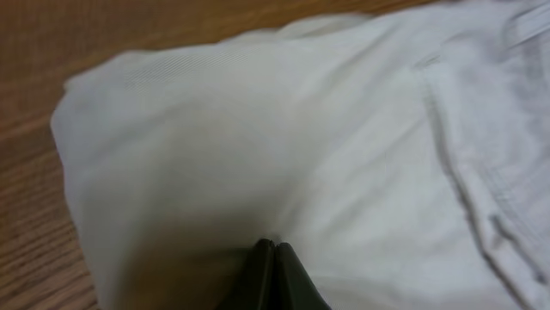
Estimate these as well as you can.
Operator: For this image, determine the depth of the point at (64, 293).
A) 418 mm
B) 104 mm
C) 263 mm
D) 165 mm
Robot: B) 104 mm
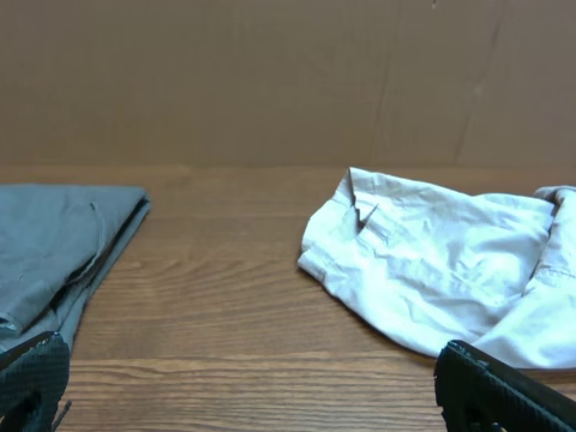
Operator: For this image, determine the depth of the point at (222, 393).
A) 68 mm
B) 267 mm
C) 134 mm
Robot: B) 267 mm
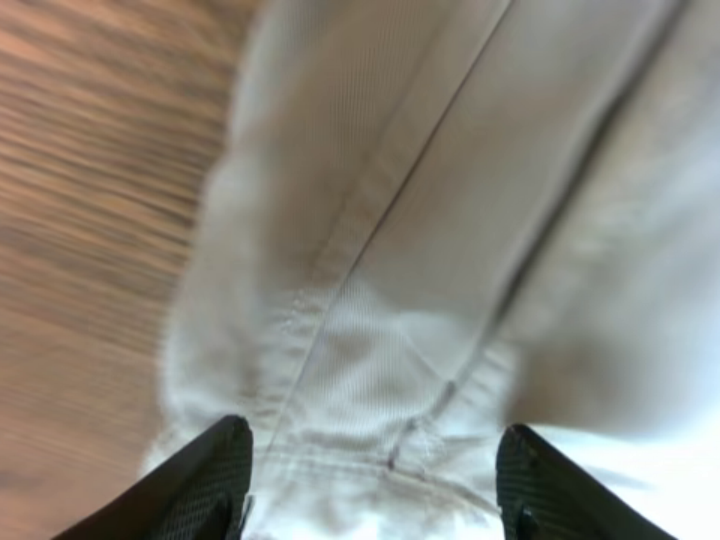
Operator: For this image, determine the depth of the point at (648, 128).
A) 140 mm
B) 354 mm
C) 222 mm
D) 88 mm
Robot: D) 88 mm
